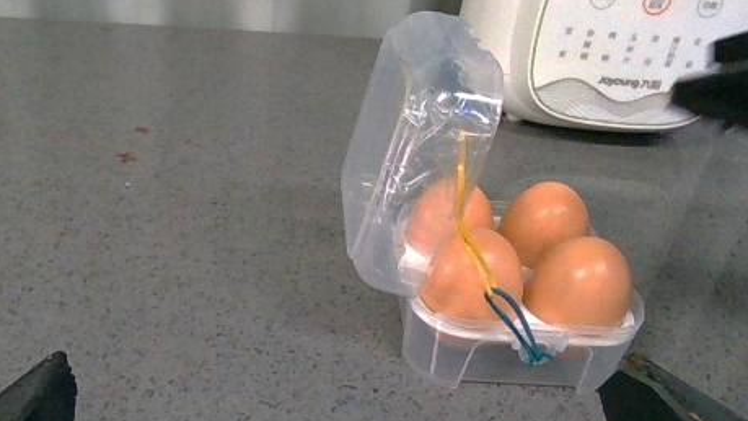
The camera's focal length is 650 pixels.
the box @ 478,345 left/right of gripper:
Right
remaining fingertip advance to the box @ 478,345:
4.9 inches
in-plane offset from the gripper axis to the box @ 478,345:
2.7 inches right and 3.8 inches down
